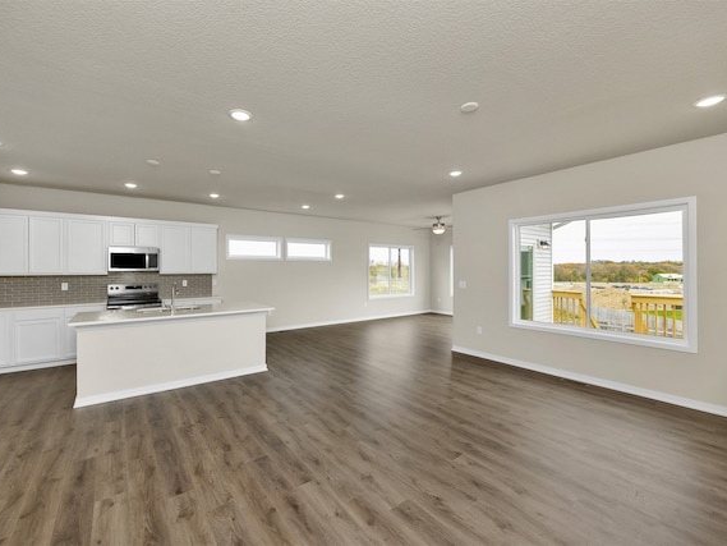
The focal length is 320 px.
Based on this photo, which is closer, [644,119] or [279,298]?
[644,119]

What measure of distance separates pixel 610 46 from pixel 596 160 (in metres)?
2.44

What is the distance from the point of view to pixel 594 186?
4.04 m

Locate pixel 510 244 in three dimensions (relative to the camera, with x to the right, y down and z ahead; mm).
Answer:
(2126, -410, 4800)

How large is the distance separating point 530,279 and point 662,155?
2007mm

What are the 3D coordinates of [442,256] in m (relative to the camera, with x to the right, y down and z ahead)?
(2.37, -0.51, 9.92)

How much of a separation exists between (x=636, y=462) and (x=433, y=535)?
1.77 metres

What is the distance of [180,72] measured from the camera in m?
2.03

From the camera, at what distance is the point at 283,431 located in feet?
9.10

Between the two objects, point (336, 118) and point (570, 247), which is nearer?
point (336, 118)

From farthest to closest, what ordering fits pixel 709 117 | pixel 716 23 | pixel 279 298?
1. pixel 279 298
2. pixel 709 117
3. pixel 716 23

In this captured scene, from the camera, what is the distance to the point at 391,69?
2060 millimetres

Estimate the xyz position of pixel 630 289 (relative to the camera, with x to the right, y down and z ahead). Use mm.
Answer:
(3184, 200, 4011)

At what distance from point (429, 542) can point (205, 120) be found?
338 cm

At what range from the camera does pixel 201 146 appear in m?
3.28

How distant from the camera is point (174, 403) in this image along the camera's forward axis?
130 inches

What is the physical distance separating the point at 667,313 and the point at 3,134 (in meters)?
7.07

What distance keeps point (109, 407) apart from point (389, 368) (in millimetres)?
3279

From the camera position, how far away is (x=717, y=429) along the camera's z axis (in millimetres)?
2989

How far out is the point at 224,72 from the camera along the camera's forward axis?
2035 millimetres

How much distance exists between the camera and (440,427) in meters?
2.90

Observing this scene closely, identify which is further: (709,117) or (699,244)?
(699,244)

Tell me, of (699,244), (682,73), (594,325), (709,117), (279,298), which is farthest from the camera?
(279,298)
